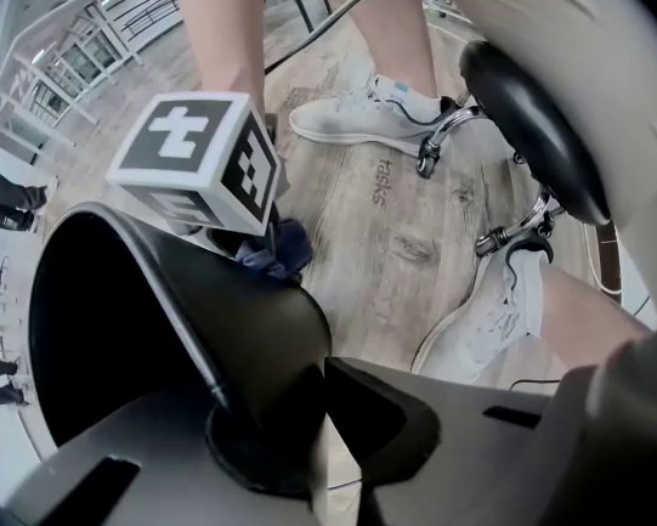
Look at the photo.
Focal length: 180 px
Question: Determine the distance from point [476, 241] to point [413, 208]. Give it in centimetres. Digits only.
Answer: 14.2

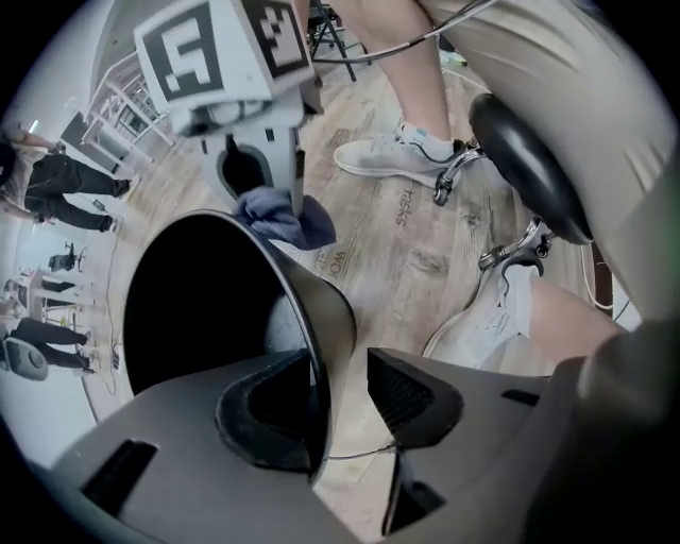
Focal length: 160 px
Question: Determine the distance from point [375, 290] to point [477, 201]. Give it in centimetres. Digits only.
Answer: 36.4

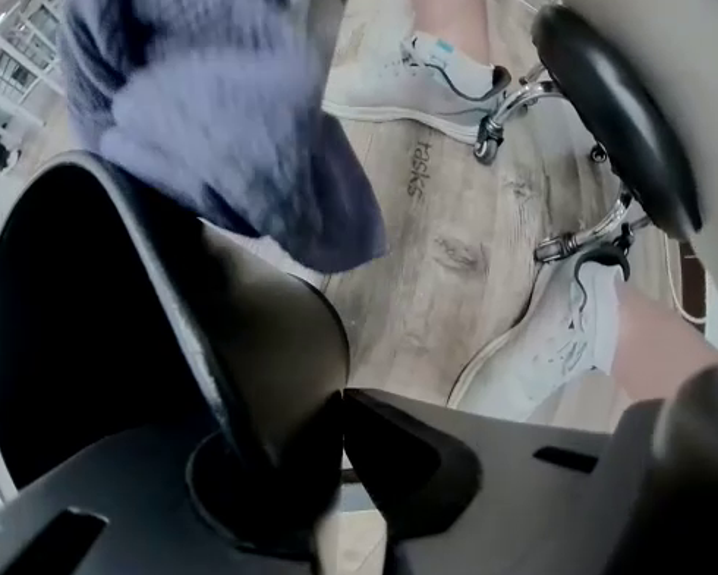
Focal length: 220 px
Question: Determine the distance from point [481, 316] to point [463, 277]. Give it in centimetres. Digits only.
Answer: 5.7

